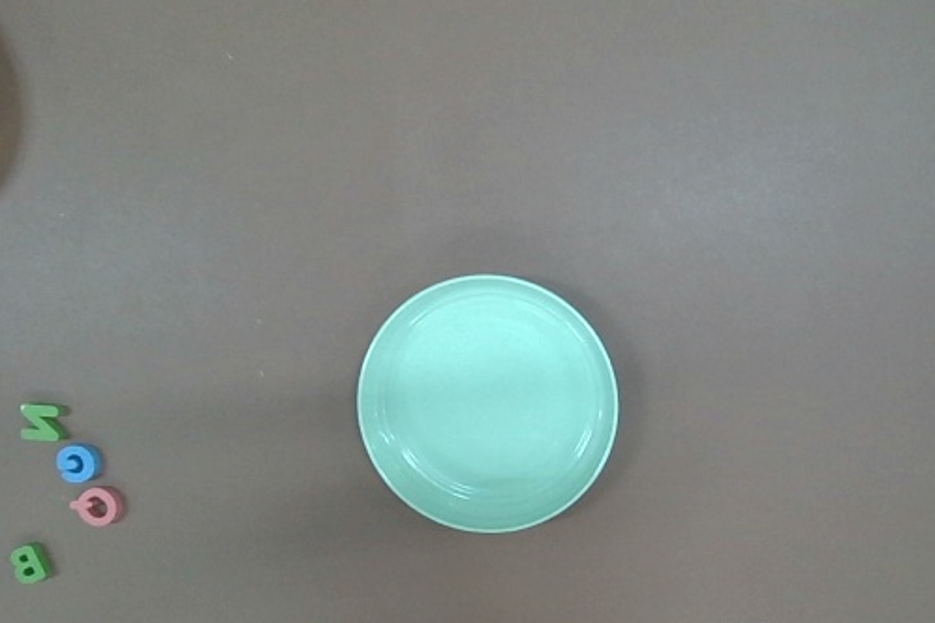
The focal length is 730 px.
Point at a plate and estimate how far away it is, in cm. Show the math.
Position in the image: (487, 396)
Endpoints: (359, 404), (616, 404)
Apparent span = 616 − 359 = 257 px
True span ≈ 19.6 cm
Depth = focal length × true span ÷ apparent span = 730 × 19.6 ÷ 257 = 55.7 cm
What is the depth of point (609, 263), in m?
0.56
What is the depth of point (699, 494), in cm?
57.9
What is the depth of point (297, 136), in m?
0.55
